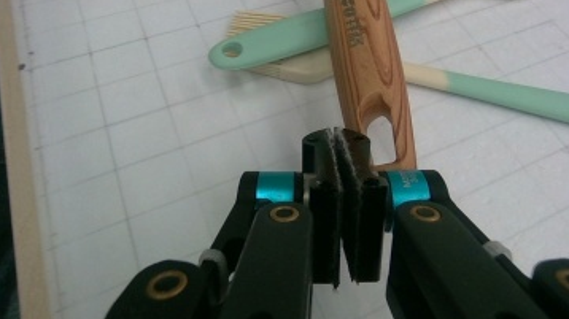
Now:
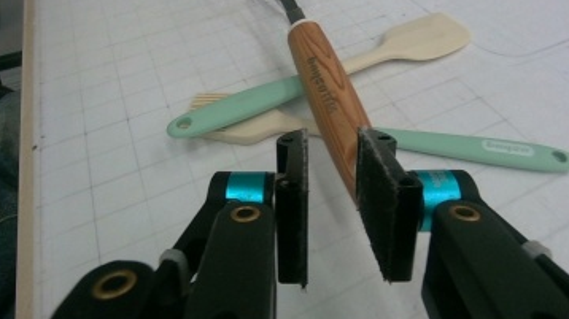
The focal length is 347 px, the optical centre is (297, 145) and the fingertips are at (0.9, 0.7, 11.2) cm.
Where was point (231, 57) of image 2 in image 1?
out of view
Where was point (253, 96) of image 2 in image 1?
[310, 22]
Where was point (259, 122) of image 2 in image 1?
[323, 57]
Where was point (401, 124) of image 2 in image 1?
[490, 73]
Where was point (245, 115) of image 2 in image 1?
[306, 46]
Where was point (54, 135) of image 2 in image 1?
[48, 52]
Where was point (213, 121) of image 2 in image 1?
[268, 51]
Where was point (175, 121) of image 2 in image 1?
[220, 46]
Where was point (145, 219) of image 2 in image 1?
[183, 173]
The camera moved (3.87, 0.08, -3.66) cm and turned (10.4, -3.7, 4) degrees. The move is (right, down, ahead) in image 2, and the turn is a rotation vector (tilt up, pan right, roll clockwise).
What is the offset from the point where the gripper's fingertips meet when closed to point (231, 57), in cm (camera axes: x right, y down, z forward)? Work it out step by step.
Same point in image 1: out of view, so can't triangulate
Estimated depth ~ 23.0 cm
Right of the camera = (x - centre x) * depth / focal length = (231 - 297) * 23.0 / 347 = -4.4 cm
Down from the camera = (y - centre y) * depth / focal length = (57 - 145) * 23.0 / 347 = -5.8 cm
Offset = (right, down, depth) - fingertips = (-4.4, -5.8, 23.0) - (0.9, 0.7, 11.2) = (-5.3, -6.5, 11.8) cm
Between the fingers? no
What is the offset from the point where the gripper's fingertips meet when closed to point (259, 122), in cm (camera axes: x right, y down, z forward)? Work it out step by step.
Same point in image 1: (323, 57)
Lens distortion: small
Corrected for the turn = (323, 57) rotated by (-10.4, 3.7, -4) degrees = (341, 119)
Disparity in x = 341 - 259 = 82 px
Pixels from centre = 341 - 297 = 44 px
Depth = (focal length * move right - pixels from centre * move ahead) / disparity = (347 * 3.87 - 44 * (-3.66)) / 82 = (1342.89 - (-161.04)) / 82 = 1503.93 / 82 = 18.3 cm
Right of the camera = (x - centre x) * depth / focal length = (259 - 297) * 18.3 / 347 = -2.0 cm
Down from the camera = (y - centre y) * depth / focal length = (122 - 145) * 18.3 / 347 = -1.2 cm
Offset = (right, down, depth) - fingertips = (-2.0, -1.2, 18.3) - (0.9, 0.7, 11.2) = (-2.9, -1.9, 7.1) cm
Between the fingers? no
